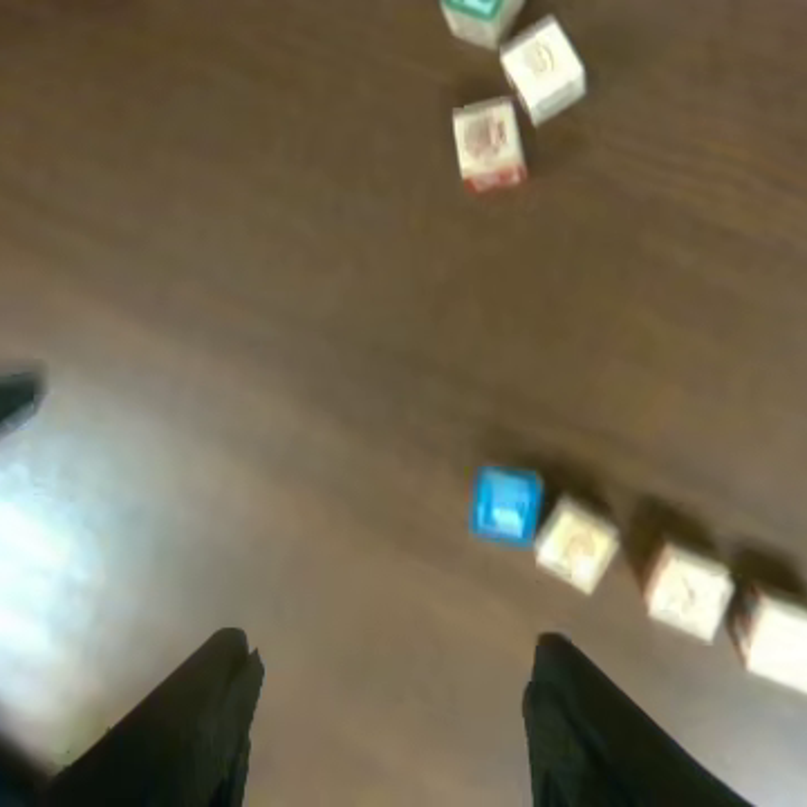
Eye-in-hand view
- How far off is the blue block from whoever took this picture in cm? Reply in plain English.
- The camera is separated from the blue block by 34.5 centimetres.
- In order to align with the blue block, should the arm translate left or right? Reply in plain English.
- Relative to the end effector, the blue block falls on the right.
